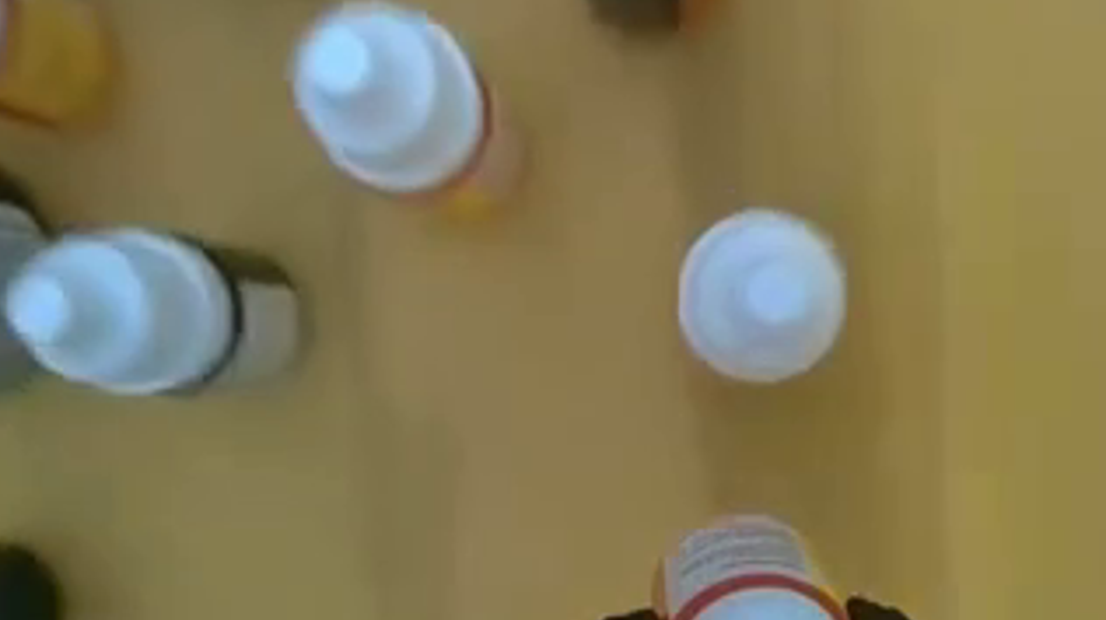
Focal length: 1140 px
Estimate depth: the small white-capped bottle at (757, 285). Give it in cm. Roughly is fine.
around 11 cm
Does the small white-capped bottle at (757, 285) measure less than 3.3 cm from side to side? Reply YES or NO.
YES
